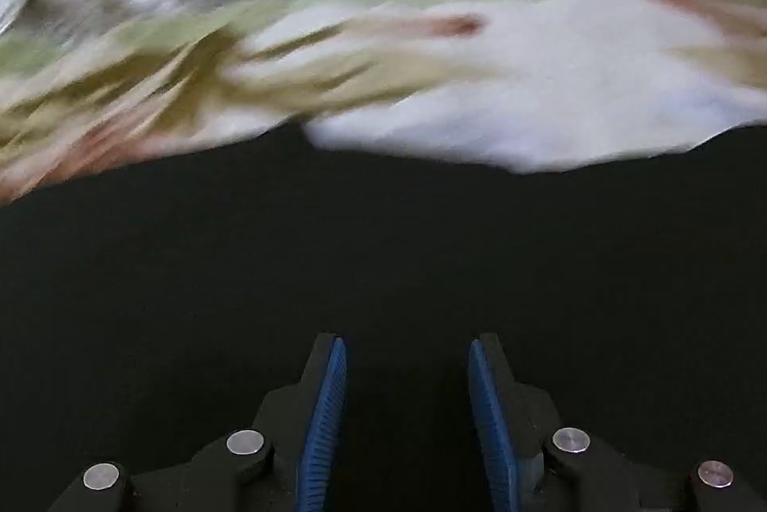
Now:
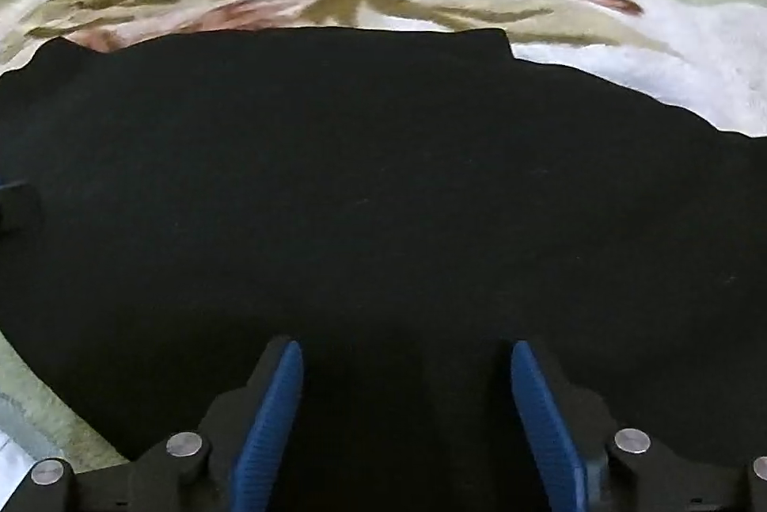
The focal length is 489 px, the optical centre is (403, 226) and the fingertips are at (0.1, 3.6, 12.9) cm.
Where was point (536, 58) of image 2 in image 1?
[336, 142]
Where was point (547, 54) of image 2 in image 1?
[353, 128]
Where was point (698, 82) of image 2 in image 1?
[527, 105]
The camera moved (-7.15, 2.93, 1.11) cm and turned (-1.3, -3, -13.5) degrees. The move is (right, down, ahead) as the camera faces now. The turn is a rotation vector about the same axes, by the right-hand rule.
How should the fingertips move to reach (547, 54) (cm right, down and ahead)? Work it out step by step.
Match in image 1: (353, 128)
Lens distortion: too large to triangulate
Depth ≈ 24.3 cm
Right of the camera ≈ 7.7 cm
Down from the camera ≈ -9.3 cm
From the fingertips = (right, down, depth) - fingertips = (7.7, -9.3, 24.3) - (0.1, 3.6, 12.9) = (7.6, -12.9, 11.4) cm
Between the fingers? no
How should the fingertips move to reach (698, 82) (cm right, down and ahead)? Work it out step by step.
Match in image 1: (527, 105)
Lens distortion: too large to triangulate
Depth ≈ 22.3 cm
Right of the camera ≈ 16.1 cm
Down from the camera ≈ -7.9 cm
From the fingertips = (right, down, depth) - fingertips = (16.1, -7.9, 22.3) - (0.1, 3.6, 12.9) = (16.0, -11.5, 9.4) cm
Between the fingers? no
